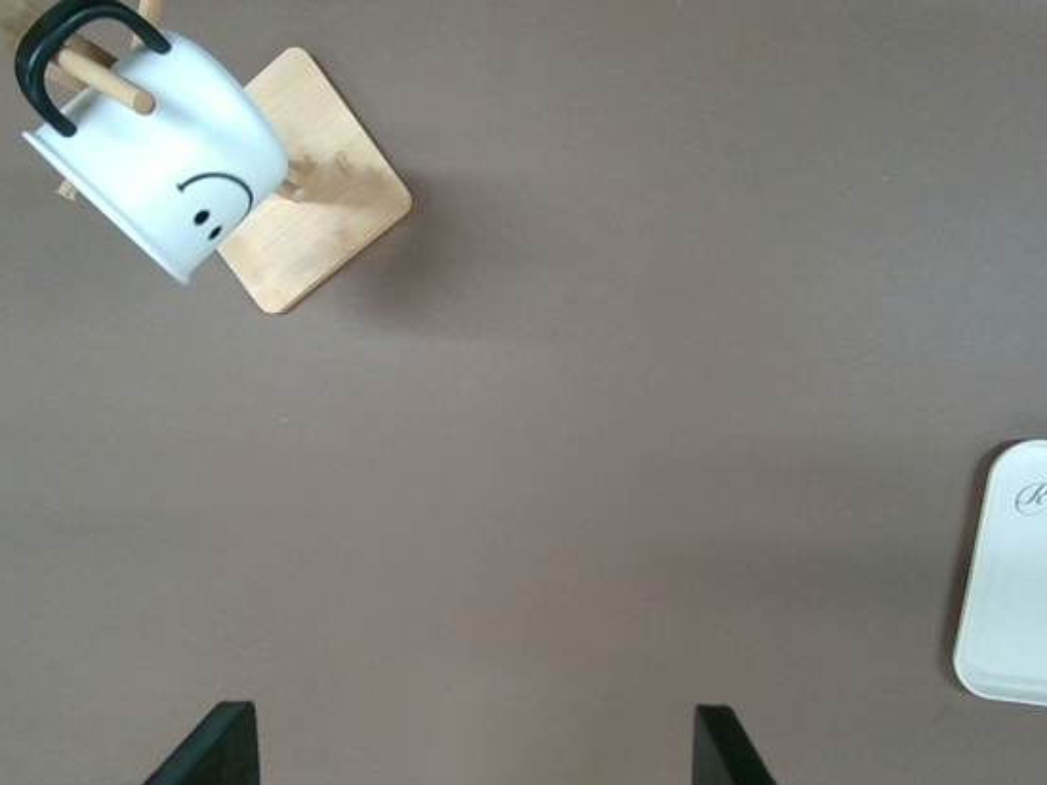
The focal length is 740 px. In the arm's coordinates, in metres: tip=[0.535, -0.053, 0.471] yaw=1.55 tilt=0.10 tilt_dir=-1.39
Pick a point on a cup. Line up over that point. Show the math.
Cup: pixel (157, 164)
Spot straight below the gripper: (565, 477)
Offset right in the picture ~ -0.170 m
Offset up in the picture ~ 0.183 m
Picture right, in the arm's axes = (cos(yaw), sin(yaw)) = (cos(1.55), sin(1.55)) = (0.021, 1.000)
Picture up, in the arm's axes = (-sin(yaw), cos(yaw)) = (-1.000, 0.021)
Move = offset right * picture right + offset up * picture up = -0.170 * (0.021, 1.000) + 0.183 * (-1.000, 0.021) = (-0.187, -0.166) m
Goal = tip + move = (0.535, -0.053) + (-0.187, -0.166) = (0.348, -0.219) m
Distance to move = sqrt((-0.187)**2 + (-0.166)**2) = 0.250 m
Lined up before the move (within 0.02 m)? 0.250 >= 0.02, so no
